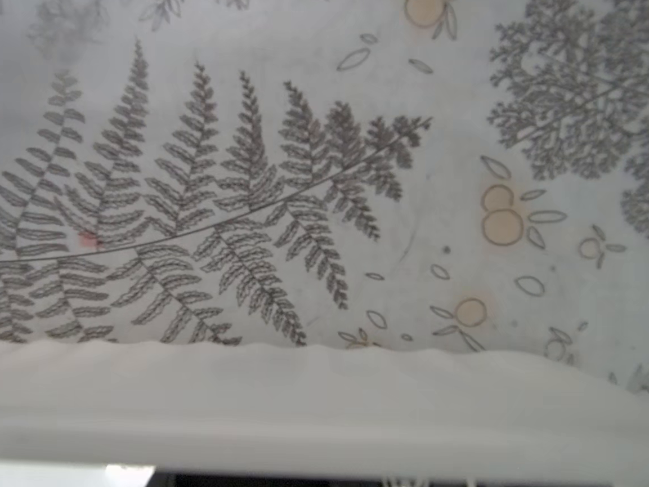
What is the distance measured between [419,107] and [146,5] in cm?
8.0

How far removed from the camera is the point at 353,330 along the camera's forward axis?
116 millimetres

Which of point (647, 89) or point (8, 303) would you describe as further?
point (647, 89)

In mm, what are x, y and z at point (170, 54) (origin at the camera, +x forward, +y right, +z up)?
(102, -44, 50)

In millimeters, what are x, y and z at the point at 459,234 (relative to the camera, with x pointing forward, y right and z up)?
(118, 37, 2)

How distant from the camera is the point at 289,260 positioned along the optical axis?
0.112m

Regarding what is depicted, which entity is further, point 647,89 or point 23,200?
point 647,89

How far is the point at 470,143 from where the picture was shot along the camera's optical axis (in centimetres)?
11.6

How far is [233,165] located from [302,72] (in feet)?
0.099

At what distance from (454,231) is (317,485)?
74 mm

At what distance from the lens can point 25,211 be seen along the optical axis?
0.324ft

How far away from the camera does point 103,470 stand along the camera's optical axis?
0.106 meters

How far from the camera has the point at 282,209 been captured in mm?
110

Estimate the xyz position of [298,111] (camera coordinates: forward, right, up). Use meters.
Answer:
(0.108, -0.008, 0.034)

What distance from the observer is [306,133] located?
0.359 feet

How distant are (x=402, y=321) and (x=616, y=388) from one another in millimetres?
64

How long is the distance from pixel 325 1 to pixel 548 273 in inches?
3.73

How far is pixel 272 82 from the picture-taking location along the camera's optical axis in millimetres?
107

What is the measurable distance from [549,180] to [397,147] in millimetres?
43

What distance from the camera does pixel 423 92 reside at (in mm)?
113
